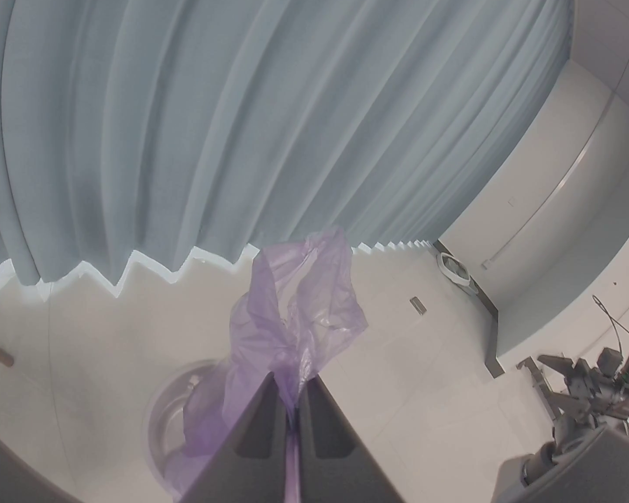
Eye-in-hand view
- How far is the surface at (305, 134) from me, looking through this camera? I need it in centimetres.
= 58.5
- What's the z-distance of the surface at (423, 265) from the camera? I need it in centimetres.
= 171.0
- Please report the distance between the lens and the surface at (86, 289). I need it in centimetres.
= 42.3
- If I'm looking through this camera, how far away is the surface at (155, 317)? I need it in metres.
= 0.503
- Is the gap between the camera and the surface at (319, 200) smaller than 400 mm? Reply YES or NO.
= NO
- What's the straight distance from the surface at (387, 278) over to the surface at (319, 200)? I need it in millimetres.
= 690
